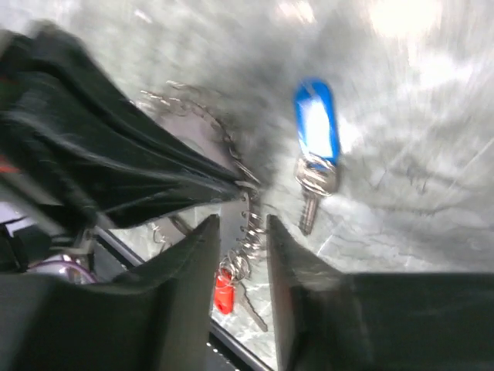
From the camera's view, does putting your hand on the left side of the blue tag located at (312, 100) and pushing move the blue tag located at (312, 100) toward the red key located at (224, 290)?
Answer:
No
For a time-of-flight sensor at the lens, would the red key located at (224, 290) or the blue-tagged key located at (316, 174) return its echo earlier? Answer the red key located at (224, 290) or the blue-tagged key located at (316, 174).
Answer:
The blue-tagged key
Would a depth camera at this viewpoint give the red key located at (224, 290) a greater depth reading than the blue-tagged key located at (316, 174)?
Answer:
Yes
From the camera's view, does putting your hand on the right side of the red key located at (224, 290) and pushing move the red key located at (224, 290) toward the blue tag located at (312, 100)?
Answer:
No
